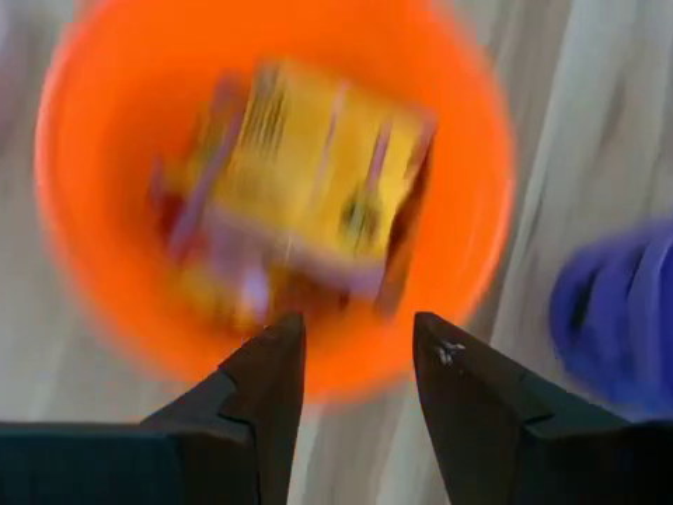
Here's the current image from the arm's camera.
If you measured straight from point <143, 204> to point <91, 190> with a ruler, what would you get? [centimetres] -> Around 3.3 centimetres.
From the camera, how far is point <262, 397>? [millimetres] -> Around 63 millimetres.
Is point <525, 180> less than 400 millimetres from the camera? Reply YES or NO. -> YES.
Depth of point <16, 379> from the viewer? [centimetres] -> Around 21.0 centimetres.
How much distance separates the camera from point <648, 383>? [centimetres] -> Around 21.0 centimetres.
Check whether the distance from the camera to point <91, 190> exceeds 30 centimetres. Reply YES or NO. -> NO.
